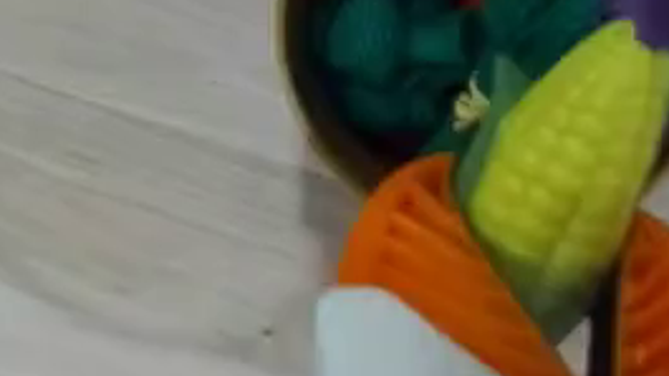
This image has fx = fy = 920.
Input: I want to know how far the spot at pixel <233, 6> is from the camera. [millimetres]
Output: That's 378 millimetres.
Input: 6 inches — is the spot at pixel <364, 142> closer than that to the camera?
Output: No
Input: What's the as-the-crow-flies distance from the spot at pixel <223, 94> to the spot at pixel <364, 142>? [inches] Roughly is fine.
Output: Roughly 3 inches in a straight line.
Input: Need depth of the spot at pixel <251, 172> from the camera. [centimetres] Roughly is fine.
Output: The spot at pixel <251, 172> sits about 38 centimetres away.
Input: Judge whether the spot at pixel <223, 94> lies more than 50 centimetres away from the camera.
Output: No
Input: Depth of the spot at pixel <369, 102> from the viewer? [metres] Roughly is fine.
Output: Approximately 0.31 metres.
